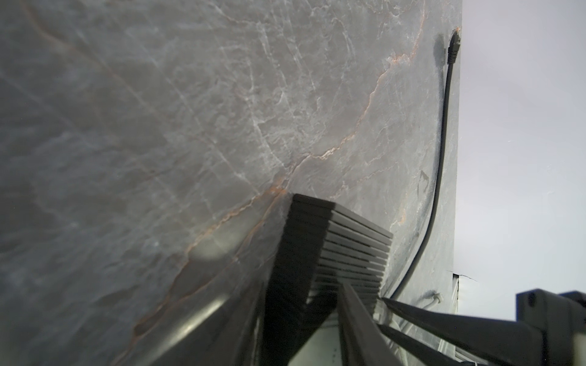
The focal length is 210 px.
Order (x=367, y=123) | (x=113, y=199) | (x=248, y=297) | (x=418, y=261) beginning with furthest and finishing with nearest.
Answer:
(x=418, y=261) > (x=367, y=123) > (x=248, y=297) > (x=113, y=199)

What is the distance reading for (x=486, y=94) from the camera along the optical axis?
1.336 ft

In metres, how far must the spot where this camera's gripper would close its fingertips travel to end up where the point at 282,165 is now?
0.059

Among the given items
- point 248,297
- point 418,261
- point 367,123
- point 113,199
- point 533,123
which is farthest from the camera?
point 533,123

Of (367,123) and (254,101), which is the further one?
(367,123)

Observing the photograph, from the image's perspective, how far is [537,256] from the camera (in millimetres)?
459

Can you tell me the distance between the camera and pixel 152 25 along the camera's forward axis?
0.207 ft

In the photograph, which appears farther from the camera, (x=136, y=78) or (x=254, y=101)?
(x=254, y=101)

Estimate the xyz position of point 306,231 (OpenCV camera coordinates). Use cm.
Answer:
(0.5, 2.2, 9.5)

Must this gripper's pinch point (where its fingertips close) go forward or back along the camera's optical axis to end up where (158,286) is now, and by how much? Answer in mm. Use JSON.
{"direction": "back", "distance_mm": 24}

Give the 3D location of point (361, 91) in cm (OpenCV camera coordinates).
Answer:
(4.6, -6.0, 14.9)

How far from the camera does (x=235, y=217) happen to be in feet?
0.287

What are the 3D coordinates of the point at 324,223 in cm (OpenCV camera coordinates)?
(1.2, 1.8, 9.1)

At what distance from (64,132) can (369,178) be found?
0.540 ft

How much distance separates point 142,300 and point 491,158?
596mm

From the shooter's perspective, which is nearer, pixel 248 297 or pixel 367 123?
pixel 248 297

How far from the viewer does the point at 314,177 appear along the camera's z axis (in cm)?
12.0

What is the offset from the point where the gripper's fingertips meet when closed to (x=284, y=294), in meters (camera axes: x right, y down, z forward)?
(-0.005, -0.004, -0.004)

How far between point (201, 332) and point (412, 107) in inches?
9.88

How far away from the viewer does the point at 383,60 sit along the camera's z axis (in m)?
0.168

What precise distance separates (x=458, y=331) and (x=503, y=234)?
52.8cm

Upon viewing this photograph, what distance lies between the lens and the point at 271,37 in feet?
0.304

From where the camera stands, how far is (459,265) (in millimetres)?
579

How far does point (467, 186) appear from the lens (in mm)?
470

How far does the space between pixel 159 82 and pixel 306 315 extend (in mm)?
95

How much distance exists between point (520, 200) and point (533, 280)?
201 mm

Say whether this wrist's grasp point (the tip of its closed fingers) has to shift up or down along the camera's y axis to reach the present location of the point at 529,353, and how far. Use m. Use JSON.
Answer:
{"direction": "down", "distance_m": 0.030}
